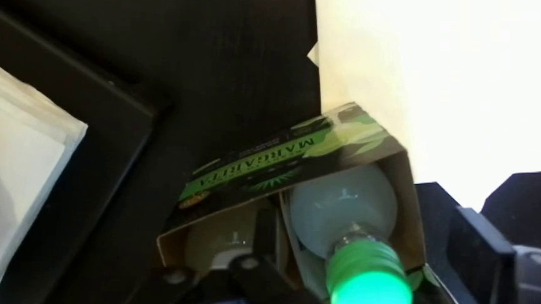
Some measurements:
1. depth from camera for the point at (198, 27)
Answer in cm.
28.5 cm
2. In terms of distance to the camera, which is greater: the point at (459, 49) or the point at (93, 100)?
the point at (459, 49)
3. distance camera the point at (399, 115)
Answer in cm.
30.3 cm
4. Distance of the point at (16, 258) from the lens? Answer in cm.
25.8 cm
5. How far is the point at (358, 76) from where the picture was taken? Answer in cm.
29.6 cm
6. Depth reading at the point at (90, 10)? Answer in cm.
28.1 cm
